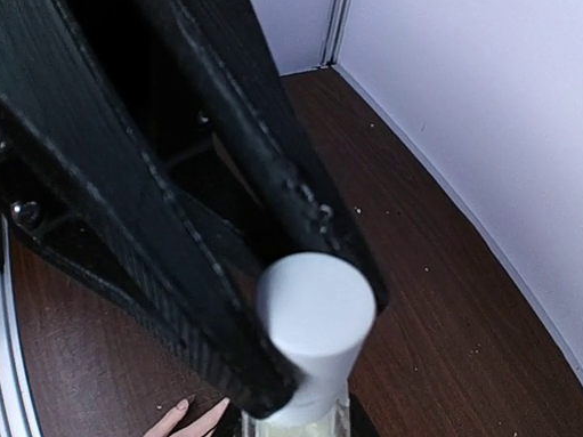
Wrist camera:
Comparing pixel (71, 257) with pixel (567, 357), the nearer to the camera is pixel (71, 257).
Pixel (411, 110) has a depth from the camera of 70.6 cm.
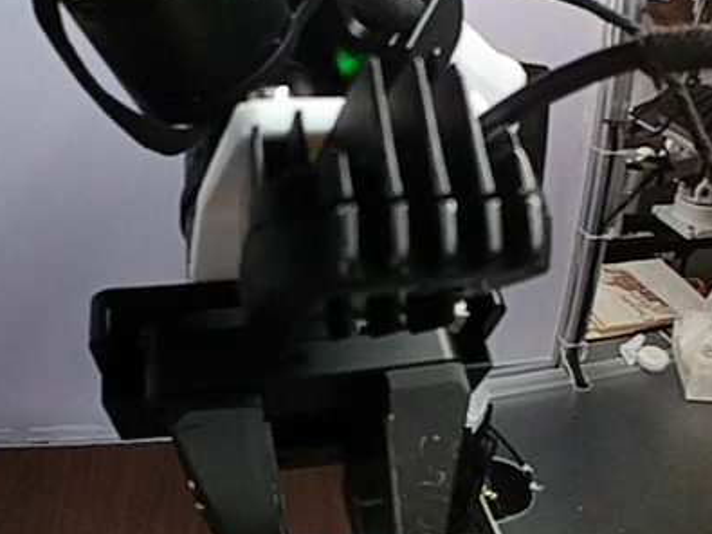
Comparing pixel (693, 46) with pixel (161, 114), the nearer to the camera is pixel (693, 46).
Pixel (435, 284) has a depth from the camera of 6.3 cm.
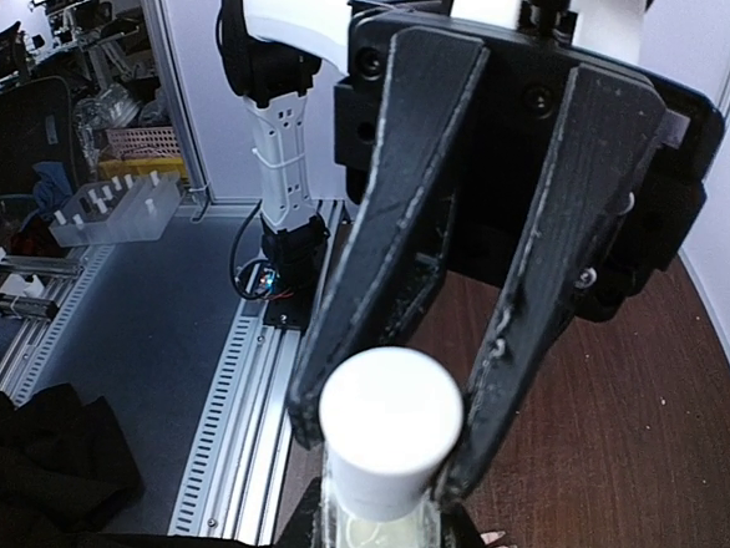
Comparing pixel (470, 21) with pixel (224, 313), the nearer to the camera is pixel (470, 21).
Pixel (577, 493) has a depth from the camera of 42.3 cm.
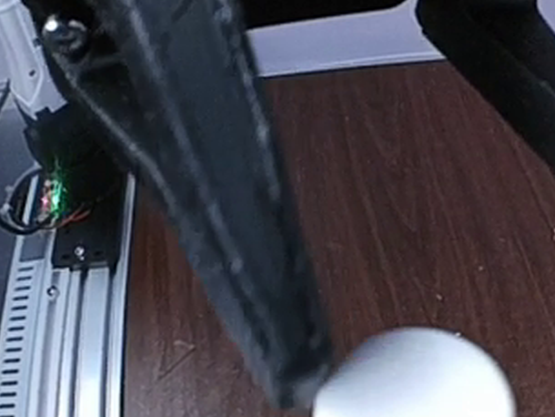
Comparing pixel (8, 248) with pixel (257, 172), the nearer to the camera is pixel (257, 172).
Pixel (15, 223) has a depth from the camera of 62.3 cm.
